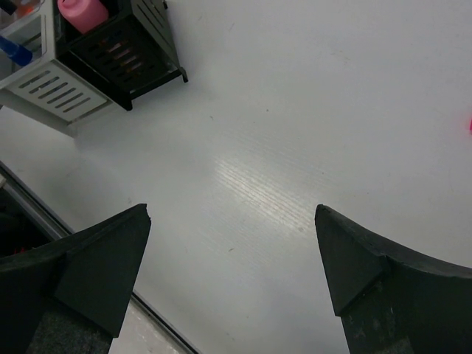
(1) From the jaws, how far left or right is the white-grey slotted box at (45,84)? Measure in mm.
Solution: Left: 250 mm.
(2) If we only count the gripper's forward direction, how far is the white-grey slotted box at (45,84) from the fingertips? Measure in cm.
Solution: 24.4 cm.
